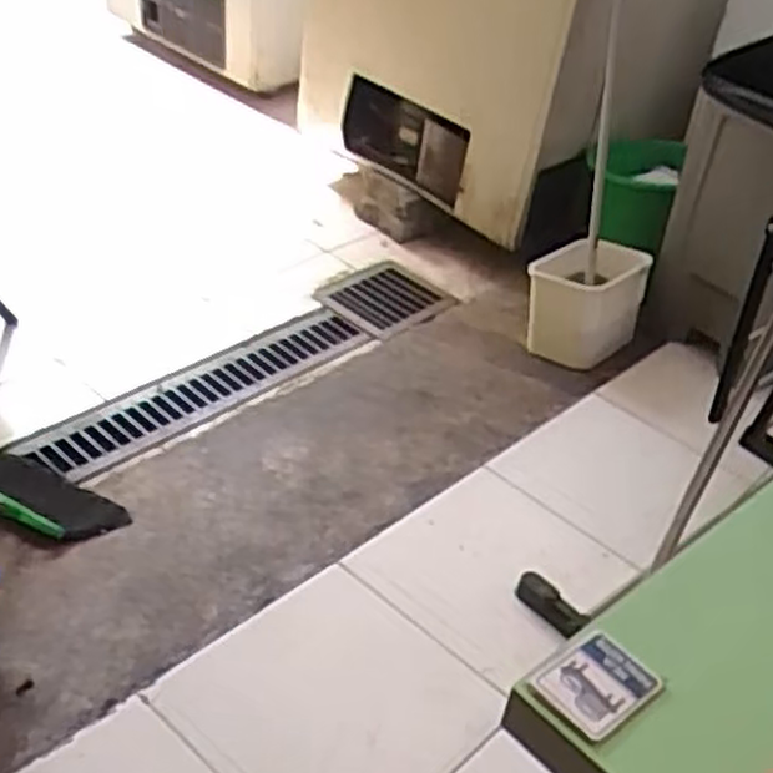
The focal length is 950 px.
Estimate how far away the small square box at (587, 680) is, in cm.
56.8
